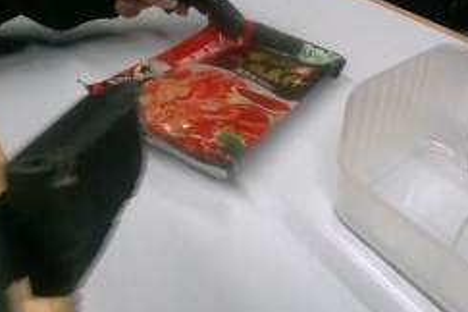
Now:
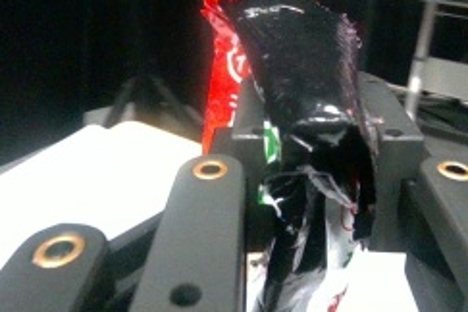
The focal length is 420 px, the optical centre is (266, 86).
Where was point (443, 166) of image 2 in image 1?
on the gripper
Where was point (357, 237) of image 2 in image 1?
moved
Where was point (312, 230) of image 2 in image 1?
moved
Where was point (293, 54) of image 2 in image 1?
moved
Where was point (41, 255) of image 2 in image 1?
on the gripper
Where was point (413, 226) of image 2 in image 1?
on the gripper
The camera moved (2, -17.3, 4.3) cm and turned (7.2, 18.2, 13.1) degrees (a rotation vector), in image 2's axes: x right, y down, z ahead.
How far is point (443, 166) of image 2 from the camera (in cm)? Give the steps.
In image 1: it moves with the camera, so can't triangulate
Depth ≈ 7.3 cm
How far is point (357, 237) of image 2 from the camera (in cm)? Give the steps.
In image 1: it moved, so can't triangulate
Depth ≈ 8.0 cm
